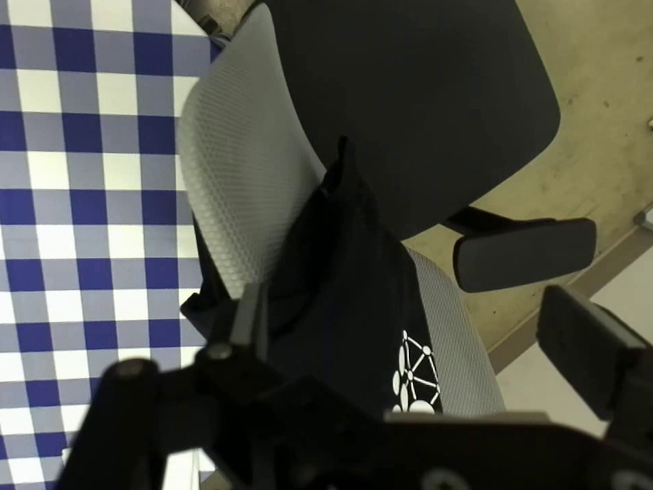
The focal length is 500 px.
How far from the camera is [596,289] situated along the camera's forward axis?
1825 millimetres

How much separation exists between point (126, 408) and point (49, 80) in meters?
0.547

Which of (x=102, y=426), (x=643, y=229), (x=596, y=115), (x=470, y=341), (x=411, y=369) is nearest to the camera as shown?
(x=102, y=426)

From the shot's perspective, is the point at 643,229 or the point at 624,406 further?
the point at 643,229

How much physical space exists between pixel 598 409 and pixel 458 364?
16.97 inches

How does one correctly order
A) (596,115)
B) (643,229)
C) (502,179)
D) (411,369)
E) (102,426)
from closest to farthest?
(102,426) < (411,369) < (502,179) < (596,115) < (643,229)

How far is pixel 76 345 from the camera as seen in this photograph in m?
0.644

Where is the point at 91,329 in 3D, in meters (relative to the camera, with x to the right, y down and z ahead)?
(-0.307, 0.110, 0.639)

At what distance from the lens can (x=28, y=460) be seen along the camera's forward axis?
699 mm

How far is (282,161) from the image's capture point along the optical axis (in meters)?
0.357

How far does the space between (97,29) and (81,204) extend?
0.195m

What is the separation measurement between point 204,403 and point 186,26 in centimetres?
51.4

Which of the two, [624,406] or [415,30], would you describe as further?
[415,30]

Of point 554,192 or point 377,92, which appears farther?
point 554,192

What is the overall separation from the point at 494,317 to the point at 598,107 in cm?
80.4

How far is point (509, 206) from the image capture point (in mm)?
1760

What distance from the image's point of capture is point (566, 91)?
5.363ft

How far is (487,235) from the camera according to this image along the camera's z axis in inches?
32.98

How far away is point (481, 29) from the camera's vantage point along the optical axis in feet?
2.730

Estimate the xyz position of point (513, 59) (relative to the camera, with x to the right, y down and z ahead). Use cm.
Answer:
(31.7, -31.6, 86.3)

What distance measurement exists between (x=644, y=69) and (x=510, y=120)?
1076mm

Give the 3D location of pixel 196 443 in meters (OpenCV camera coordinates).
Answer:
(-0.030, 0.045, 0.112)

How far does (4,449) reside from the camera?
0.684m
